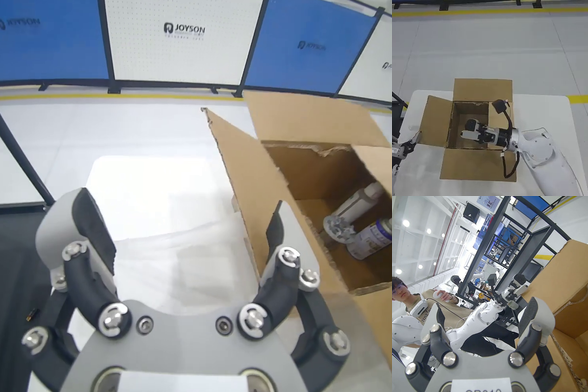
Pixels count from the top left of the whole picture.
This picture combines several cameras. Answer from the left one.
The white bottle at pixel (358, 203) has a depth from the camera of 36.6 cm.
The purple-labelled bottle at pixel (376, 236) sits 32.3 cm from the camera.
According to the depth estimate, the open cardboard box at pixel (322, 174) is 40.9 cm from the camera.
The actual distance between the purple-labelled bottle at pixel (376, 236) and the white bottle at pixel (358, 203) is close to 7.0 cm.
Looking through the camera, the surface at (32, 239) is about 50.3 cm away.
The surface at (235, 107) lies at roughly 203.7 cm from the camera.
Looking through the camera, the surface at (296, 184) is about 42.7 cm away.
